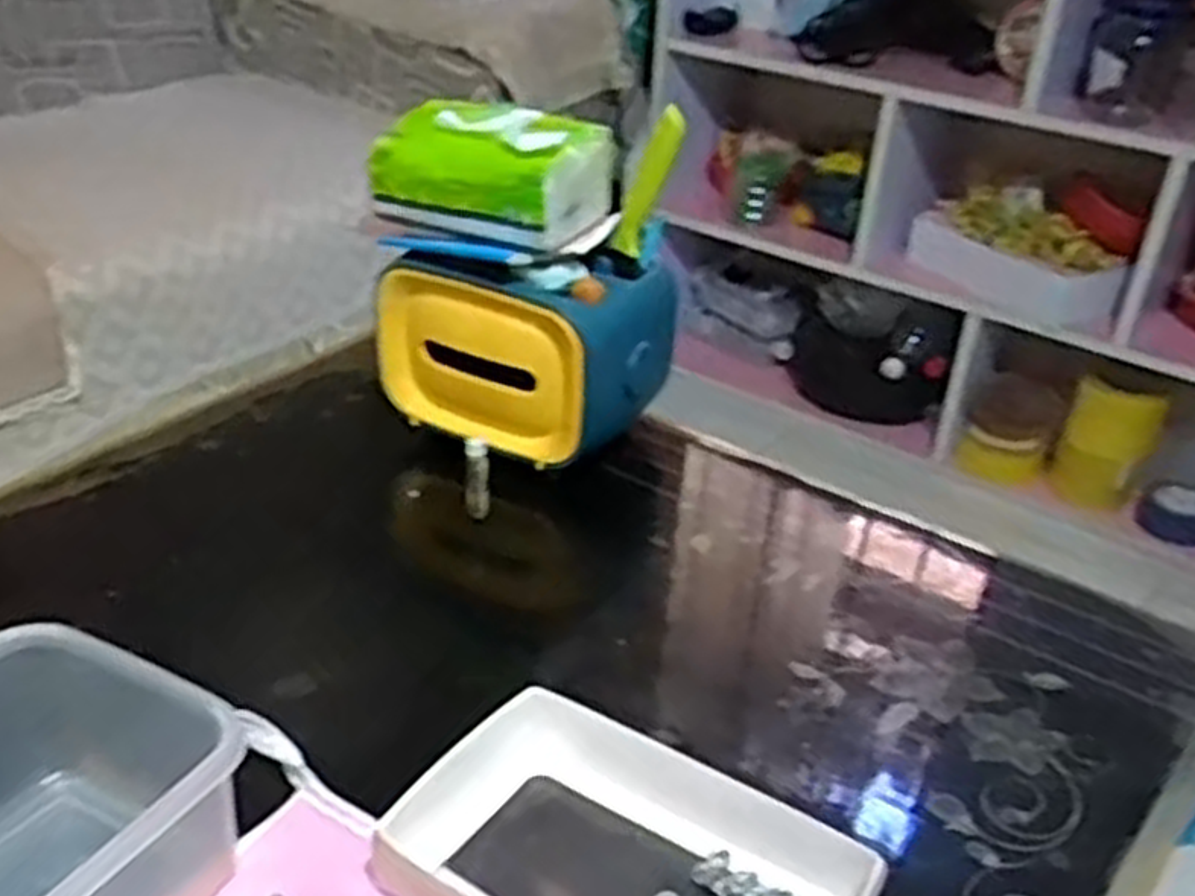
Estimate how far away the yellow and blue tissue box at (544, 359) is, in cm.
88.6
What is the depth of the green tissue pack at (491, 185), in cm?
81.8
